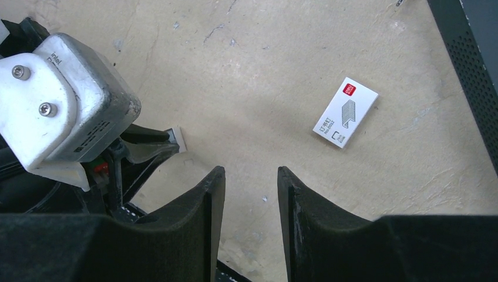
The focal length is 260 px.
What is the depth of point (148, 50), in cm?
29.4
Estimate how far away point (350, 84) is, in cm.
21.4
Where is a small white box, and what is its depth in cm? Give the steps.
Location: (353, 100)
Opposite edges: (328, 139), (362, 86)
Span in pixels = √((362 - 328)² + (139 - 86)²) = 63 px
Physical span ≈ 5.3 cm
Depth = focal length × physical span / span in pixels = 260 × 5.3 / 63 = 21.9 cm
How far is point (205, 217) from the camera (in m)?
0.09
